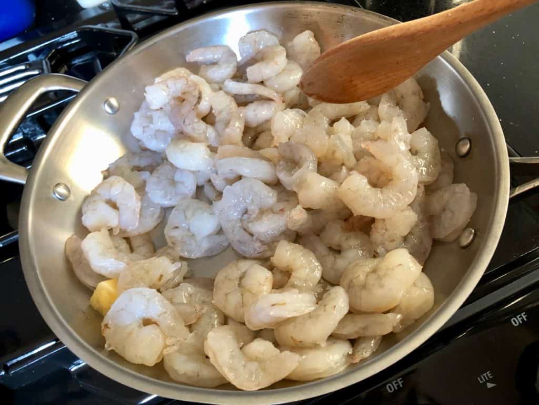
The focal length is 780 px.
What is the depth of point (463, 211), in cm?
53.4
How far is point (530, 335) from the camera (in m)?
0.51
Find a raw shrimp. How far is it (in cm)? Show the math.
Pixel: (244, 364)
Edge pixels: (204, 346), (287, 374)
Apparent size = sqrt((287 - 204)**2 + (374 - 346)**2) = 88 px
Physical size ~ 5.3 cm
Distance = focal length * physical size / apparent size = 780 * 5.3 / 88 = 47.0 cm
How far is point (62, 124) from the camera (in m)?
0.62
